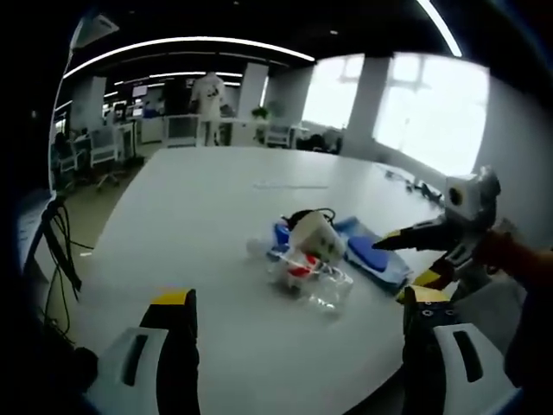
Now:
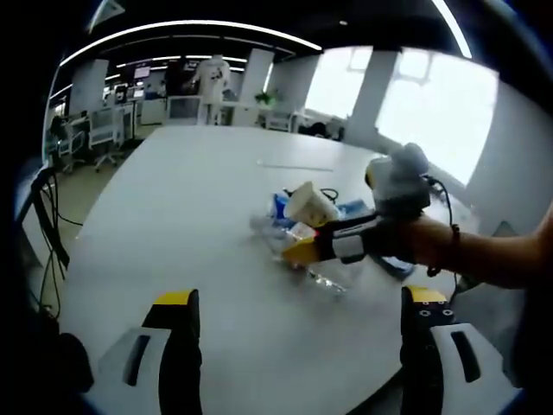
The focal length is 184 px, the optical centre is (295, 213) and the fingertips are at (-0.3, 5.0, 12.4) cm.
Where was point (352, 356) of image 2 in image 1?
[346, 364]
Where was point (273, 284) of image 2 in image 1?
[271, 300]
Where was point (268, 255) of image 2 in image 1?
[264, 275]
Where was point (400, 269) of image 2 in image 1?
[392, 283]
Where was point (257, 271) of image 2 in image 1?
[255, 290]
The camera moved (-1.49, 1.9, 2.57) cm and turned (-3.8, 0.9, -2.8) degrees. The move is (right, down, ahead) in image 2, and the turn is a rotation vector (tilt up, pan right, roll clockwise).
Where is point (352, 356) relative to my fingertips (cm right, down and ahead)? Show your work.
Same point in image 1: (346, 364)
Lens distortion: too large to triangulate
Depth by eye ≈ 15.9 cm
Right of the camera ≈ 6.6 cm
Down from the camera ≈ 16.7 cm
Offset = (right, down, depth) - fingertips = (6.6, 16.7, 15.9) - (-0.3, 5.0, 12.4) = (6.9, 11.7, 3.5) cm
Between the fingers? no
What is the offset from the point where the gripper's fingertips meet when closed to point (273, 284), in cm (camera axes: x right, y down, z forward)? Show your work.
Same point in image 1: (271, 300)
Lens distortion: small
Without the rotation = (271, 300) rotated by (3.8, -0.9, 2.8) degrees = (265, 284)
Disparity in x = 265 - 273 = -8 px, too small to triangulate
Depth by eye ≈ 22.7 cm
Right of the camera ≈ -2.8 cm
Down from the camera ≈ 9.2 cm
Offset = (right, down, depth) - fingertips = (-2.8, 9.2, 22.7) - (-0.3, 5.0, 12.4) = (-2.5, 4.2, 10.3) cm
Between the fingers? no
